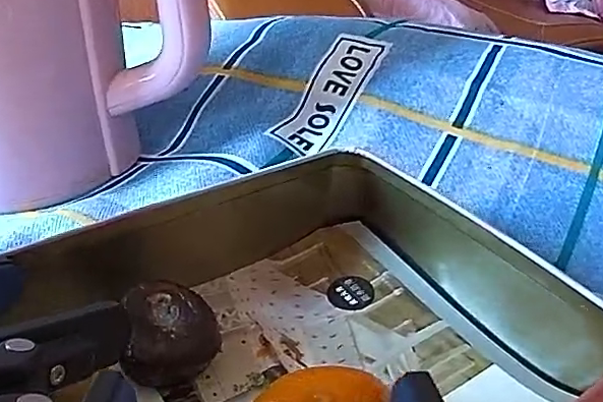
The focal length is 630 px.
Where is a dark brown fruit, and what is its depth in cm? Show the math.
Pixel: (175, 342)
Edges: (170, 282), (172, 384)
Apparent span = √((172 - 170)² + (384 - 282)²) = 102 px
Physical span ≈ 3.5 cm
Distance = focal length × physical span / apparent span = 630 × 3.5 / 102 = 21.6 cm
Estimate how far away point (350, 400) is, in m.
0.16
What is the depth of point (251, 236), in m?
0.26
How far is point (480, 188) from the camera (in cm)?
29.5
